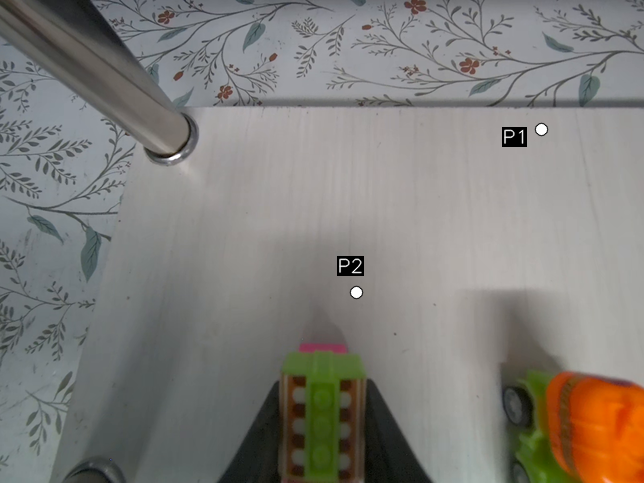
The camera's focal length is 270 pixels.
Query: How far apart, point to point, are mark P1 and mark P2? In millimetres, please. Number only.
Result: 121
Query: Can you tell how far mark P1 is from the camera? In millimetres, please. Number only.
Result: 136
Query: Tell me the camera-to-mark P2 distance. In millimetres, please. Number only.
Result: 123
